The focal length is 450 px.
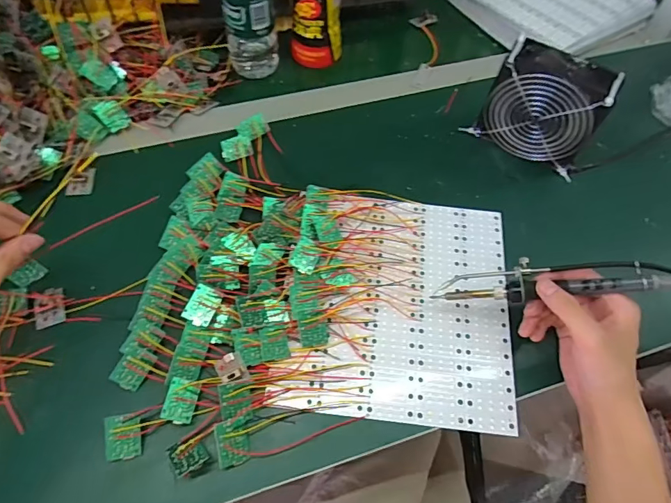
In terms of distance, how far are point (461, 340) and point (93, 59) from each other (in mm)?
518

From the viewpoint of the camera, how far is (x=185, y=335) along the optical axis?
0.41m

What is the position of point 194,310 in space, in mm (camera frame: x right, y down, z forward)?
(-131, 55, 416)

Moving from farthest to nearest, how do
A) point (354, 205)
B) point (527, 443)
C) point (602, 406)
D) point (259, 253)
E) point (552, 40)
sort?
point (527, 443) → point (552, 40) → point (354, 205) → point (259, 253) → point (602, 406)

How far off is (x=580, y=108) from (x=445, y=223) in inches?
7.07

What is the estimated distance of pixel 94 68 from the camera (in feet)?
1.71

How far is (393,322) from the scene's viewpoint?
0.45 meters

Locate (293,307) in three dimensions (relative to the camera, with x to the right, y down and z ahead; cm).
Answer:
(-4.0, 5.4, 42.9)

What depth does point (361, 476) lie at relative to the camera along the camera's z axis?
509mm

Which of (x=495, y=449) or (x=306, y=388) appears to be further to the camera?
(x=495, y=449)

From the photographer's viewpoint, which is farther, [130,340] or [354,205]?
[354,205]

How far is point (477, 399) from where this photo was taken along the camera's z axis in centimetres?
41.2

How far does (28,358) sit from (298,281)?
255mm

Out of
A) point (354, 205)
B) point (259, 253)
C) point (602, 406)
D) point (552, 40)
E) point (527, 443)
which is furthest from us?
point (527, 443)

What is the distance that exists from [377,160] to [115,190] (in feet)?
1.00

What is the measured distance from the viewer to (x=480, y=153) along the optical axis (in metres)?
0.55

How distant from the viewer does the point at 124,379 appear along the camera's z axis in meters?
0.40

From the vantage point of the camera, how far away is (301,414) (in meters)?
0.40

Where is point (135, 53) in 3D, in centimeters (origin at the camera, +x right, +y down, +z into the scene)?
(-25.2, -25.0, 56.3)

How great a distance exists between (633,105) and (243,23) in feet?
1.72

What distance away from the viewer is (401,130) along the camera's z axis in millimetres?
565

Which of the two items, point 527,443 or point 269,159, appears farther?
point 527,443

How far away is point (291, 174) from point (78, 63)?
0.914 feet
